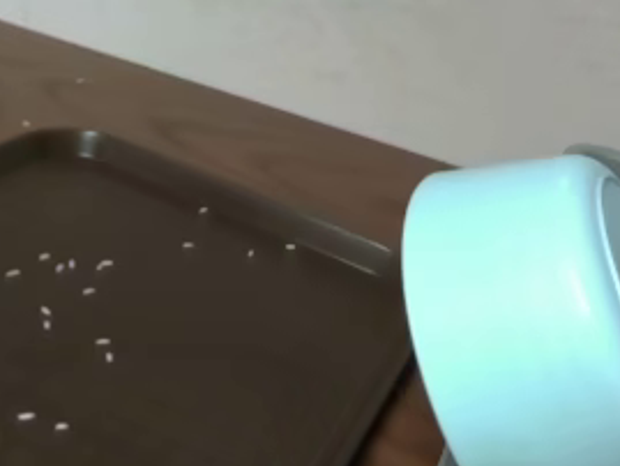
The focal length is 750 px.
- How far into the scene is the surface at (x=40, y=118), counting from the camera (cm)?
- 56.2 centimeters.
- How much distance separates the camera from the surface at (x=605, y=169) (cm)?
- 22.8 centimeters.
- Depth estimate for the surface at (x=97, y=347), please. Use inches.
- 14.0 inches.
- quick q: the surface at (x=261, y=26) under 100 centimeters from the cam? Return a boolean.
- True
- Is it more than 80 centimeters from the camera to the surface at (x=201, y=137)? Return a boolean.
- False
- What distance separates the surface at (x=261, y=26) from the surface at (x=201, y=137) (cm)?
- 12.5 centimeters.
